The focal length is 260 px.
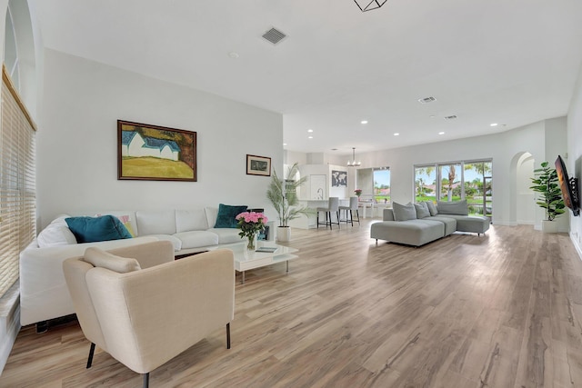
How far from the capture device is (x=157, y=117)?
412cm

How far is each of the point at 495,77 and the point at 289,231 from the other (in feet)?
15.1

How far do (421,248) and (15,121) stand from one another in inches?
229

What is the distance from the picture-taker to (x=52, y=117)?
3283 millimetres

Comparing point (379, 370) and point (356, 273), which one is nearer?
point (379, 370)

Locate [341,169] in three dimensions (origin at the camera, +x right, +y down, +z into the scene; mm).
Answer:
(2166, -1054, 10945)

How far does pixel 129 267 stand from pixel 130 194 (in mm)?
3049

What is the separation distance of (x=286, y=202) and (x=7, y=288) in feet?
14.7

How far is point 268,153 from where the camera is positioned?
5652 mm

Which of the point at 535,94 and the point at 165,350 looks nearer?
the point at 165,350

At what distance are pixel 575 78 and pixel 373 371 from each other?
5690 millimetres

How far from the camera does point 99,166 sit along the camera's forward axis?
362 centimetres

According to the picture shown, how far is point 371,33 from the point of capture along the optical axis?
9.46 ft

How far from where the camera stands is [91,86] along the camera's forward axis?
3547 millimetres

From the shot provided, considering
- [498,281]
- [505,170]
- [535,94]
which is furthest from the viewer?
[505,170]

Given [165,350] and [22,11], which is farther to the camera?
[22,11]

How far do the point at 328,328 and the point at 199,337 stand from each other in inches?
40.2

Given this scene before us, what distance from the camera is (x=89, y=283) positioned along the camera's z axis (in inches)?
52.2

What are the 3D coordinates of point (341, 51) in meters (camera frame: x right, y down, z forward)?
(0.65, -1.83, 3.27)

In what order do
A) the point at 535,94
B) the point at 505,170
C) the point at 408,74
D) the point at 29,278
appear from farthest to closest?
the point at 505,170 > the point at 535,94 > the point at 408,74 > the point at 29,278

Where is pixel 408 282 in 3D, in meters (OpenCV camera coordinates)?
(1.44, 1.08, 3.12)

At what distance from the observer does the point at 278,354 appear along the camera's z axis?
174 cm

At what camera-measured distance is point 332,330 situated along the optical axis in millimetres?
2043
